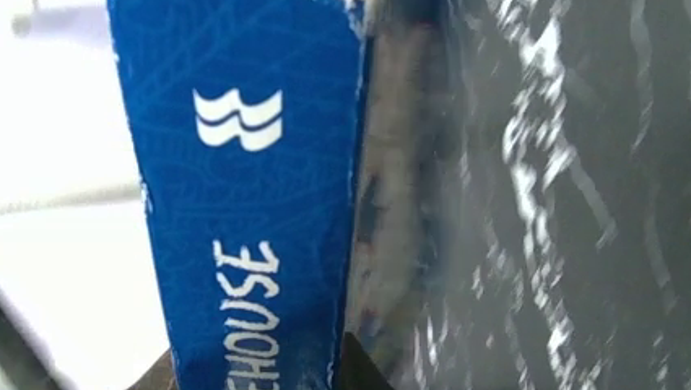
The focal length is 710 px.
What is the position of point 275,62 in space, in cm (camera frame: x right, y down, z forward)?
(-0.6, -1.2, 6.4)

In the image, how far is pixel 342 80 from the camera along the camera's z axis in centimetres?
6.5

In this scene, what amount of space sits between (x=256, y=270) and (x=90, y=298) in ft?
2.746

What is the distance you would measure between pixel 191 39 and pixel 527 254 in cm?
31.7

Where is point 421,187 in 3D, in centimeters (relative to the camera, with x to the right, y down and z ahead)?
(5.0, -0.4, 47.9)

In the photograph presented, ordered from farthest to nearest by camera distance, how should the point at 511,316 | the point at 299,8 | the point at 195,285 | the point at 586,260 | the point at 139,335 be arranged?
the point at 139,335
the point at 511,316
the point at 586,260
the point at 195,285
the point at 299,8

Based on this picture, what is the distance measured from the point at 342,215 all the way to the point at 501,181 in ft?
1.010

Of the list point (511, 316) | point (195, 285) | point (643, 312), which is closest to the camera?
point (195, 285)

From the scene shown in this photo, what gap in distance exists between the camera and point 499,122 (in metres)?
0.368

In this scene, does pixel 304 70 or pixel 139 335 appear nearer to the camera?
pixel 304 70

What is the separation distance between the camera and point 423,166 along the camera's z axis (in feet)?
1.543

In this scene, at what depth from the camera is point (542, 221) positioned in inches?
13.44

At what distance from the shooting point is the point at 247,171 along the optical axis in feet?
0.236

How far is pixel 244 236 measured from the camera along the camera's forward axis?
7.8 cm

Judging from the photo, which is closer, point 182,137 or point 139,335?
point 182,137

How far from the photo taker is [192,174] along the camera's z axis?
0.237 feet

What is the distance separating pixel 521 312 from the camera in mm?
371

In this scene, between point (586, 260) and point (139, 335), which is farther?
point (139, 335)

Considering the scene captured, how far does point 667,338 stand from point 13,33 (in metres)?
0.760

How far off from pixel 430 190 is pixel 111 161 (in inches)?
20.83

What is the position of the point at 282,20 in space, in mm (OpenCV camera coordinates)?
(-6, -15, 62)

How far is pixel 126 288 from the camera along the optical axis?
0.864 meters

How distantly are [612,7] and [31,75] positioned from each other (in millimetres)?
749
